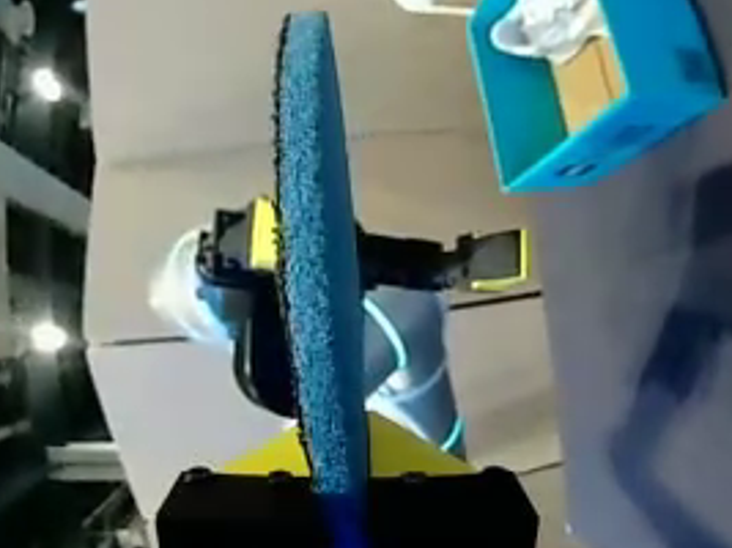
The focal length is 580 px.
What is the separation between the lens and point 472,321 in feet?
6.09

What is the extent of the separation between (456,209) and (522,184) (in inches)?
46.05

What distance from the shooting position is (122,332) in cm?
169.9

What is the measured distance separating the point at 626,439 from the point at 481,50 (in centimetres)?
67.1

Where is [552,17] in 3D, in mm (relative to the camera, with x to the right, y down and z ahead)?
(255, -338, 693)

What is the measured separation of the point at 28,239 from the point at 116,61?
14.856 ft

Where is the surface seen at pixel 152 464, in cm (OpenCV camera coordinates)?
(-74.1, 68.9, 186.7)

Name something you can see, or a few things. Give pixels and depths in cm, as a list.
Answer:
- blue insole [313,242]: 7.9 cm

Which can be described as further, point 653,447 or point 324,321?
point 653,447

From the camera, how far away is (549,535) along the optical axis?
2108mm

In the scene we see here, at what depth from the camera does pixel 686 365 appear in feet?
2.18

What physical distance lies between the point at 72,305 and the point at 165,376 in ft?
15.41

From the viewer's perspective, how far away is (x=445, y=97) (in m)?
2.07

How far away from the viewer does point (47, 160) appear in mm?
5284

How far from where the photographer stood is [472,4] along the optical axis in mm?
2009

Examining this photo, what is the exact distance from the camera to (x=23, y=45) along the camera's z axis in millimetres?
4740

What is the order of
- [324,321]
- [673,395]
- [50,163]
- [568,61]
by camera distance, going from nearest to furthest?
[324,321] → [673,395] → [568,61] → [50,163]

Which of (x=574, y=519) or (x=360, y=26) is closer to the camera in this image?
(x=574, y=519)
